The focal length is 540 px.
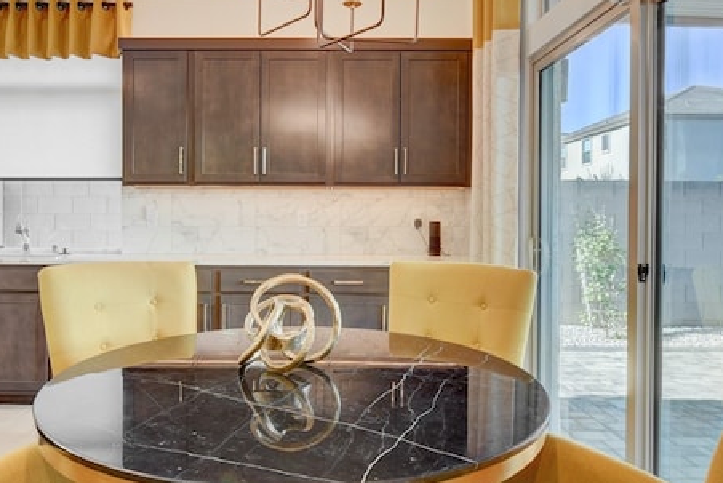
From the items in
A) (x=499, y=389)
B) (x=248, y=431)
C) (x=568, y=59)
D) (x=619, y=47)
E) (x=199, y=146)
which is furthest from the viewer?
(x=199, y=146)

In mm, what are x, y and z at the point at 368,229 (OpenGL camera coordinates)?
(40, 89, -3858)

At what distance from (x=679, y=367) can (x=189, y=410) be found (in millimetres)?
1720

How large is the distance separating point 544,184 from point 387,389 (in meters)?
2.11

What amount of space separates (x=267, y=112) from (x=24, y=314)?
6.53 feet

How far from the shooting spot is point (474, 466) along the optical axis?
2.93 feet

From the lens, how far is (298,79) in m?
3.49

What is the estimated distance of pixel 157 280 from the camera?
186 centimetres

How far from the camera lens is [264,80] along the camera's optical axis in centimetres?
347

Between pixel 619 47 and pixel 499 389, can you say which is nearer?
pixel 499 389

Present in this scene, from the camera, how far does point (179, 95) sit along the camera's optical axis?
11.2 feet

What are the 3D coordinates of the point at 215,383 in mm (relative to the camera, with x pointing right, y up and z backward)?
(-349, -334, -1260)

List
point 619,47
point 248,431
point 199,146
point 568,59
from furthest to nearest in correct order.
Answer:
point 199,146 → point 568,59 → point 619,47 → point 248,431

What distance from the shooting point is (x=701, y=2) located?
1.85 m

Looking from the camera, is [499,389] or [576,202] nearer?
[499,389]

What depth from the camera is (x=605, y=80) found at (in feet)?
8.02

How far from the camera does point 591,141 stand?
2.58m

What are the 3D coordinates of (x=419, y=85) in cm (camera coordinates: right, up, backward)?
(37, 103, -356)

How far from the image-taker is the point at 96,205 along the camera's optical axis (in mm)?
3758

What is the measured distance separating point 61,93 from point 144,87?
776 millimetres

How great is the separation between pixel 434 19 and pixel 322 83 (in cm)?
99

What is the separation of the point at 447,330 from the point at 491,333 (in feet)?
0.55

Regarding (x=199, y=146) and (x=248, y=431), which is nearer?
(x=248, y=431)
